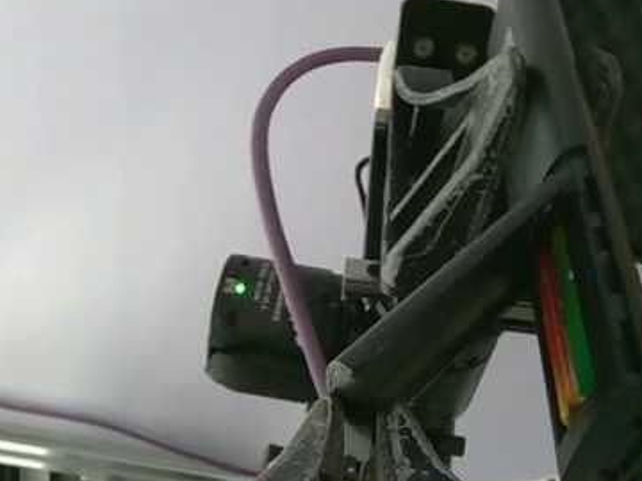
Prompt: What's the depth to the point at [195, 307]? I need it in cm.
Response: I'd say 80 cm.

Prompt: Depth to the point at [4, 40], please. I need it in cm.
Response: Approximately 74 cm.

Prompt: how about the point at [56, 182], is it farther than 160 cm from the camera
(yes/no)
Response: No

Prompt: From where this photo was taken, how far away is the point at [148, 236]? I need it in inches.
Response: Its depth is about 31 in.

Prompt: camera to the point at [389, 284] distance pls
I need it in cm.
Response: Looks like 23 cm.

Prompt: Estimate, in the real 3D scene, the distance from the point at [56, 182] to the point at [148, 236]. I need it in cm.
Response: I get 10 cm.

